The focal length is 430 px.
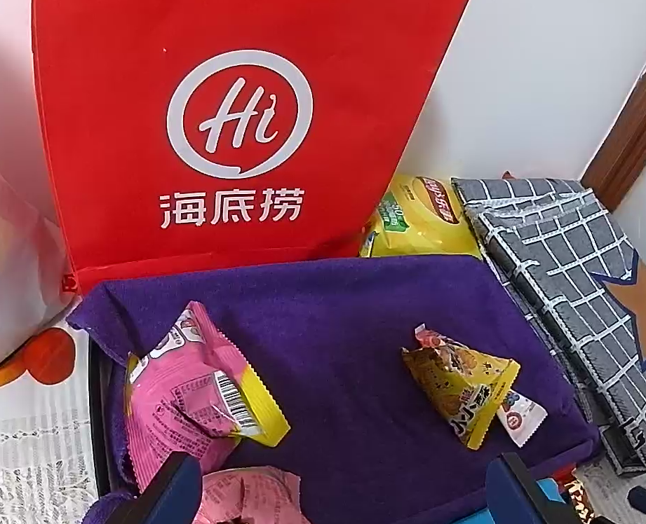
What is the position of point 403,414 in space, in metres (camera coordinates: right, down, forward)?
(0.056, 0.105, 0.283)

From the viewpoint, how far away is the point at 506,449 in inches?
10.78

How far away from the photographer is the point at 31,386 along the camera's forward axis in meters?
0.240

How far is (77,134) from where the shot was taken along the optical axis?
0.658ft

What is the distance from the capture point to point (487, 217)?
388mm

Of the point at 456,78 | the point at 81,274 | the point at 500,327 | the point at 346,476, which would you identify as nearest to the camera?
the point at 346,476

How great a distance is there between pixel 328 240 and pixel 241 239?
6.8cm

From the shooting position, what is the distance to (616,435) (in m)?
0.289

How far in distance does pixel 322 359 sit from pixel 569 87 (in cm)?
46.0

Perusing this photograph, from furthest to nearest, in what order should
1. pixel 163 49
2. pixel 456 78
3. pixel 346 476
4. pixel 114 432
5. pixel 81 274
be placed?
pixel 456 78, pixel 81 274, pixel 346 476, pixel 114 432, pixel 163 49

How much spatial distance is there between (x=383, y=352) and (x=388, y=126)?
0.166 metres

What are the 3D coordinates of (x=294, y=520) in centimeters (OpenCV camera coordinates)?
(-1.4, 11.5, 16.8)

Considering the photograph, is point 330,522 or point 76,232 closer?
point 330,522

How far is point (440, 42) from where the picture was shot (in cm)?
22.8

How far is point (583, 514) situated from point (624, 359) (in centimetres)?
19.6

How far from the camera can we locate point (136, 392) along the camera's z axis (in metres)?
0.198

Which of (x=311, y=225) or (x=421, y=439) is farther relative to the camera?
(x=311, y=225)

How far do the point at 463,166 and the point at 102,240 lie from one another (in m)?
0.407

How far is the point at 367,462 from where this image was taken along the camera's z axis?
251mm

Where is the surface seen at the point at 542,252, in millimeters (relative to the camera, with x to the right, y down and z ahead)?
(240, -18, 432)

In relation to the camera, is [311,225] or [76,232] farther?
[311,225]

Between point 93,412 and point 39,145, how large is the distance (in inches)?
8.37

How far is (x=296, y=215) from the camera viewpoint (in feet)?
0.989
